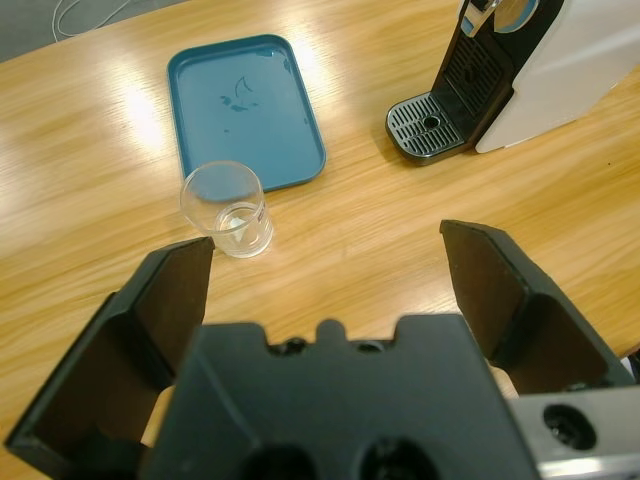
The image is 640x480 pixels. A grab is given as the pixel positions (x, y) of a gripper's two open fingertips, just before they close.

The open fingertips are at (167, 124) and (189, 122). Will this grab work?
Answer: Yes

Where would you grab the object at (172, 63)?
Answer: [[296, 104], [316, 100]]

